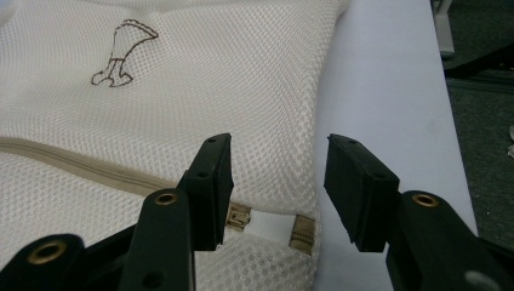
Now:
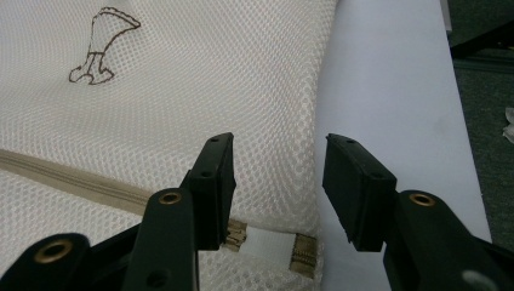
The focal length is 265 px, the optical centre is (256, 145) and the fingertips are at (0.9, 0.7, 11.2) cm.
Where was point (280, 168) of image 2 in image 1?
[282, 158]
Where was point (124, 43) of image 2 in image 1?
[143, 51]
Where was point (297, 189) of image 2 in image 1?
[297, 175]
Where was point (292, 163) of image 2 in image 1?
[293, 152]
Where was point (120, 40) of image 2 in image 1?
[139, 48]
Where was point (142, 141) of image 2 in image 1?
[157, 134]
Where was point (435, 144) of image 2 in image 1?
[427, 144]
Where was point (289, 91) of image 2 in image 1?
[292, 92]
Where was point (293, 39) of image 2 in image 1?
[297, 47]
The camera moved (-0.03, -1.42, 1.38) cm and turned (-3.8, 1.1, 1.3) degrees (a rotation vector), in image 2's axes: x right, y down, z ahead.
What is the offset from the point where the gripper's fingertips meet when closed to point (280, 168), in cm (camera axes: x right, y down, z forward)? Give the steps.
Match in image 1: (282, 158)
Lens distortion: small
With the camera's turn undone = (282, 158) rotated by (3.8, -1.1, -1.3) degrees = (277, 140)
Disparity in y = 140 − 168 = -28 px
Pixels from centre = 140 − 145 = -5 px
Depth = (focal length × move down − pixels from centre × move ahead) ÷ disparity = (265 × (-1.42) − (-5) × 1.38) ÷ (-28) = (-376.3 − (-6.9)) ÷ (-28) = -369.4 ÷ (-28) = 13.2 cm
Right of the camera = (x − centre x) × depth ÷ focal length = (280 − 256) × 13.2 ÷ 265 = 1.2 cm
Down from the camera = (y − centre y) × depth ÷ focal length = (168 − 145) × 13.2 ÷ 265 = 1.1 cm
Offset = (right, down, depth) − fingertips = (1.2, 1.1, 13.2) − (0.9, 0.7, 11.2) = (0.3, 0.4, 2.0) cm
Would the fingertips close on that exact spot? no
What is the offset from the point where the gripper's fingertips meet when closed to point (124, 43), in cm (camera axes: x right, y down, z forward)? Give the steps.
Match in image 1: (143, 51)
Lens distortion: small, but the parallax is too slight for a reliable depth
Estimated depth ≈ 20.9 cm
Right of the camera ≈ -10.6 cm
Down from the camera ≈ -8.2 cm
Offset = (right, down, depth) − fingertips = (-10.6, -8.2, 20.9) − (0.9, 0.7, 11.2) = (-11.5, -8.9, 9.7) cm
Would the fingertips close on that exact spot? no
